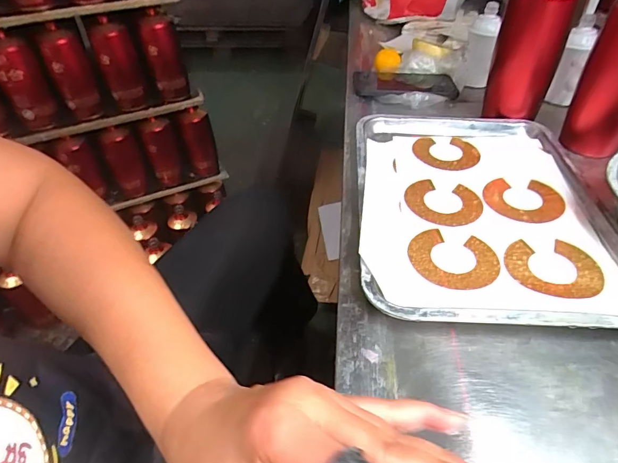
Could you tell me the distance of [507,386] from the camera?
0.967ft

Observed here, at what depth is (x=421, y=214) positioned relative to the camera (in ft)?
1.457

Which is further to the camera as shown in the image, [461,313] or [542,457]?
[461,313]

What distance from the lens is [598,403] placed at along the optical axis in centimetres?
28.5

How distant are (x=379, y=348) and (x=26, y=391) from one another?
0.222 metres

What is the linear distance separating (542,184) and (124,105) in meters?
0.903

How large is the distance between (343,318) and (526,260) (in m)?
0.190

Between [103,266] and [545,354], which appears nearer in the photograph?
[103,266]

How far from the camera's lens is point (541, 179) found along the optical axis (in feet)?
1.593

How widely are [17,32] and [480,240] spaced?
97.0cm

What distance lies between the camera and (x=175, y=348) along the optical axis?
9.77 inches

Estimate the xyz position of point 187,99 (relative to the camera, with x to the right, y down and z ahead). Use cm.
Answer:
(-29.4, -32.2, 105.8)

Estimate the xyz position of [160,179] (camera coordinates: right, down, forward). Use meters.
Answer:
(-0.393, -0.137, 1.150)

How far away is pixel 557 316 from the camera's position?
1.043 ft

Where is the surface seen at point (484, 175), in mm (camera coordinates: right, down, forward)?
(210, -67, 496)

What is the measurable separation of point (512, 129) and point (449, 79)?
0.197 m

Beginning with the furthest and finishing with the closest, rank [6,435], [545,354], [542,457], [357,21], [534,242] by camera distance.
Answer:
[357,21] > [534,242] > [545,354] > [542,457] > [6,435]

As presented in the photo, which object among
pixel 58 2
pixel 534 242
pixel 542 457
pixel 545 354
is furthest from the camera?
pixel 58 2

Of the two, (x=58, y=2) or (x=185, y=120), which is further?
(x=185, y=120)

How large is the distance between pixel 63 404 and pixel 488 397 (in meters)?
0.278

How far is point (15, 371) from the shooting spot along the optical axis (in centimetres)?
22.8

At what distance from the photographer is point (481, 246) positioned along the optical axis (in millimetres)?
401

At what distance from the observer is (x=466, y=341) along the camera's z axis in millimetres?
325
